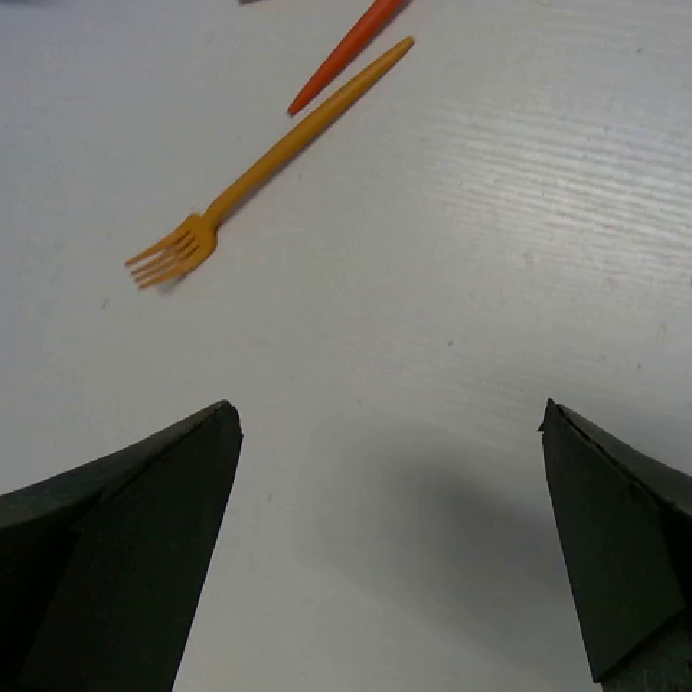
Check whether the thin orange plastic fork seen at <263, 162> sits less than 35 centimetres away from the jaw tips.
yes
